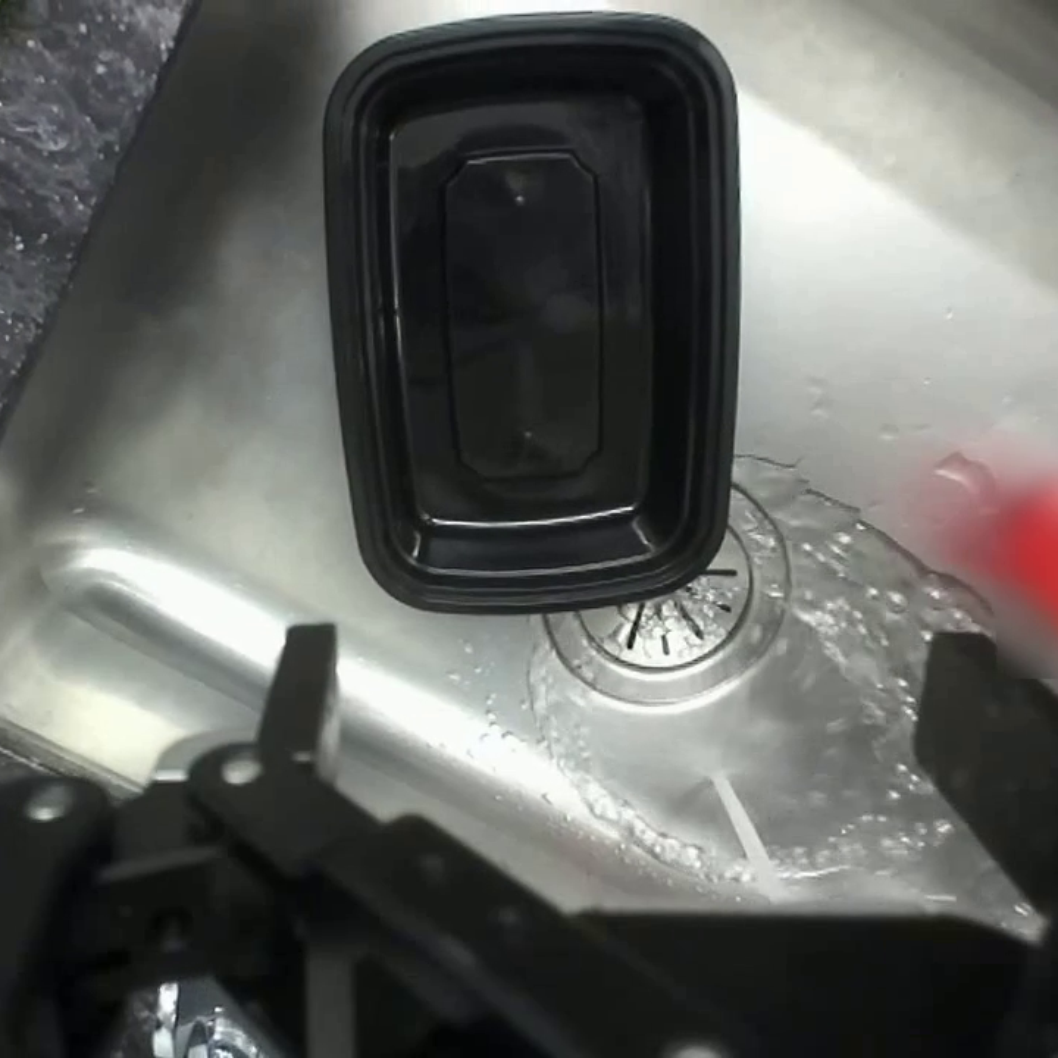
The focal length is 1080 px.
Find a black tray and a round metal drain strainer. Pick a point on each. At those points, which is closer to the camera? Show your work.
Black tray: pixel (534, 152), depth ≈ 43.2 cm
Round metal drain strainer: pixel (664, 648), depth ≈ 50.8 cm
Comparison: 43.2 < 50.8
Closer to the camera: black tray
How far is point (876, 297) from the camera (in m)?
0.453
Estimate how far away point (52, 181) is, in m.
0.303
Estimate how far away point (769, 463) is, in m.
0.480
